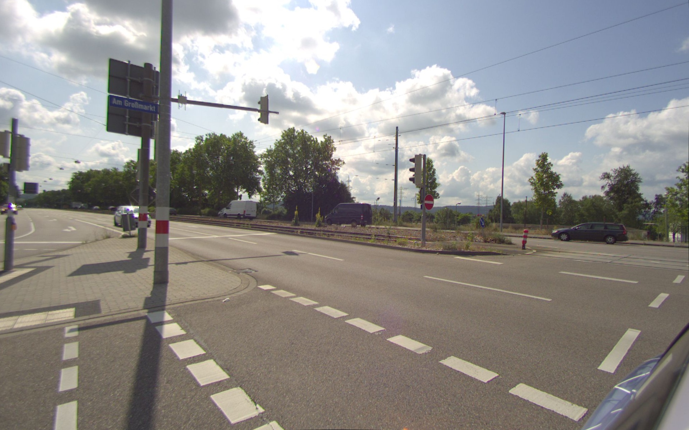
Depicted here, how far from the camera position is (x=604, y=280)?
25.0 ft

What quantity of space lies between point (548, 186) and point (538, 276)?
31.9m

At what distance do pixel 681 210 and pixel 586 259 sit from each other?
27213 mm

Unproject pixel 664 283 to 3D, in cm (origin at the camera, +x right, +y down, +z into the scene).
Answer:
(669, 145, 735)

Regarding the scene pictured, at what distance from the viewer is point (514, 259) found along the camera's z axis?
1053cm

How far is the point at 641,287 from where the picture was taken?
22.8ft

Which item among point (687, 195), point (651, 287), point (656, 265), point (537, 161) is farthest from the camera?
point (537, 161)

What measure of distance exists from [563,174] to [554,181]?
130cm

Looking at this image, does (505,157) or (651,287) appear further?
(505,157)

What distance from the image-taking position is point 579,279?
7.56 metres

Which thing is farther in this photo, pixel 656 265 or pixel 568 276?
pixel 656 265

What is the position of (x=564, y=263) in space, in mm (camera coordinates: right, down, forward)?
(6343, 1423, 10063)

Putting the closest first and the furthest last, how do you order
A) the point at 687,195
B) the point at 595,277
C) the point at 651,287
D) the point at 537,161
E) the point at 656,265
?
the point at 651,287 < the point at 595,277 < the point at 656,265 < the point at 687,195 < the point at 537,161

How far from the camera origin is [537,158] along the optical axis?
3611 cm

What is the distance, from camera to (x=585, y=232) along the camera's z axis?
2627cm

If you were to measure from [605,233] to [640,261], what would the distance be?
17409mm

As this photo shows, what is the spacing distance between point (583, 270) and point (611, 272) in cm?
58

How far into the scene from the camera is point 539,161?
1418 inches

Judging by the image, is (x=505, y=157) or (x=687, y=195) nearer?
(x=687, y=195)

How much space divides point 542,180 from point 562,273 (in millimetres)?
32675

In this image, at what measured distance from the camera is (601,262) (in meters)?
10.4

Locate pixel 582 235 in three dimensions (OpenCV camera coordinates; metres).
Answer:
(18.04, 1.78, 26.44)

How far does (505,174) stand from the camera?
37.3 metres
